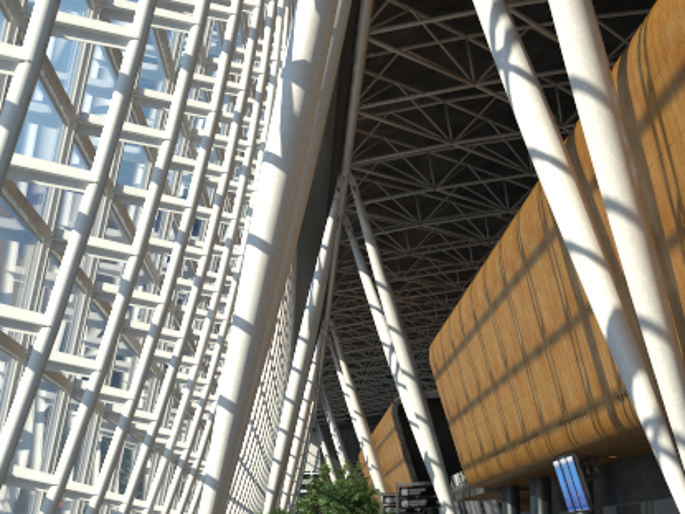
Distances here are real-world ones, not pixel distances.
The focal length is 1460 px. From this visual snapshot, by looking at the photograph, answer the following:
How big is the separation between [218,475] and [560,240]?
922cm

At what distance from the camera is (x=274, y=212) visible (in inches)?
802

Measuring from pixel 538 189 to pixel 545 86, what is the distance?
26.4 metres

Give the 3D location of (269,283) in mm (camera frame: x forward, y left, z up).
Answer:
(20440, 1012, -382)

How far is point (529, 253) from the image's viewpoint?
29812 mm

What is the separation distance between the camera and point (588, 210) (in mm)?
23639

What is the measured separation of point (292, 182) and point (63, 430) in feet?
19.0

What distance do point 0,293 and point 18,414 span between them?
201 centimetres

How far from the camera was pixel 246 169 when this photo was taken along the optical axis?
72.7 feet

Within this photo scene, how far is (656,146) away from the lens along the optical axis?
20.1 metres

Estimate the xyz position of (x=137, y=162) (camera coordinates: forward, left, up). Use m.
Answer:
(18.32, 2.53, 1.13)

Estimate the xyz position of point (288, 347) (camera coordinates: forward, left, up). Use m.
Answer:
(56.97, 2.13, -3.55)

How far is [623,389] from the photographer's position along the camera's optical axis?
993 inches

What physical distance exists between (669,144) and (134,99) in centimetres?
719

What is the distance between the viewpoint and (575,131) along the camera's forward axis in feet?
80.3

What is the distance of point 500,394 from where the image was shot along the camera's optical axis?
124ft

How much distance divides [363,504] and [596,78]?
3427cm

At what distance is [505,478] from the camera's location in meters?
42.7
